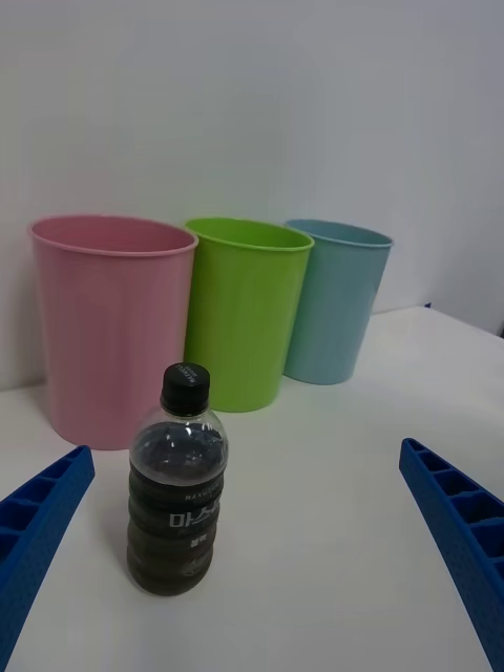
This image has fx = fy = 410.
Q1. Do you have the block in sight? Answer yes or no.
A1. No.

Q2. At which pixel can you see a pink bin, and how far away, in inches? If something is missing from the image, reply 'unknown'.
A2. 109,326, 15.2 inches

Q3. Give a pixel on a lime green bin, and its distance along the optical axis in inches. If something is missing from the image, reply 'unknown'.
A3. 243,311, 19.0 inches

Q4. Depth to the light blue bin, please. Tell me briefly. If something is missing from the image, reply 'unknown'.
A4. Approximately 22.7 inches.

Q5. Let me check the distance from the small PET bottle at 177,487 to the spot at 448,120. Tell me briefly. If something is missing from the image, reply 'unknown'.
A5. About 33.0 inches, straight-line.

